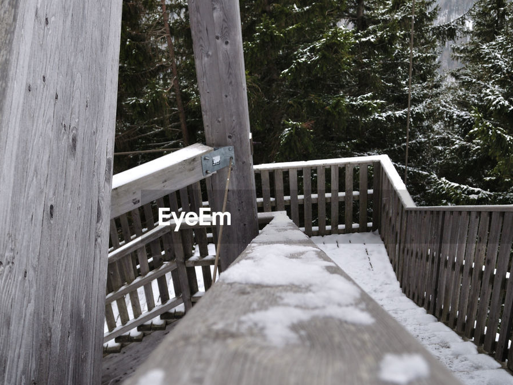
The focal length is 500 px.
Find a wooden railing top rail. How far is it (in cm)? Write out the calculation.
Position in the image: (156, 178)
Edge pixels: (111, 202), (212, 150)
Span in the image = sqrt((212 - 111)^2 + (202 - 150)^2) = 114 px
Real span ≈ 65.5 cm
Distance from the camera = focal length * real span / span in the image = 500 * 65.5 / 114 = 287.3 cm
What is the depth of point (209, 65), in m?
3.405
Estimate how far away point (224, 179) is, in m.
3.666
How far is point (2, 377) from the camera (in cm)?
127.7
